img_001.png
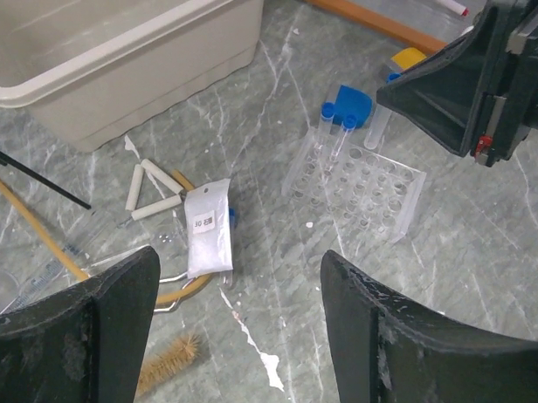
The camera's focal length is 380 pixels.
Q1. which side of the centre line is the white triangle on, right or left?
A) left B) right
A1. A) left

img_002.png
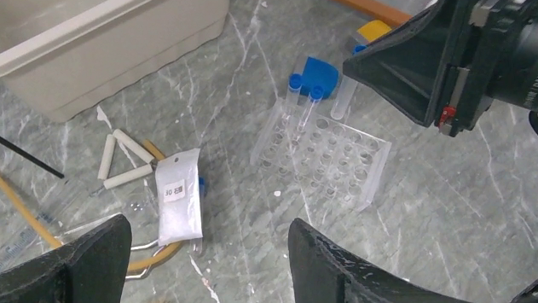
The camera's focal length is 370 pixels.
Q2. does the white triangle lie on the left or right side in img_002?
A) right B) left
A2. B) left

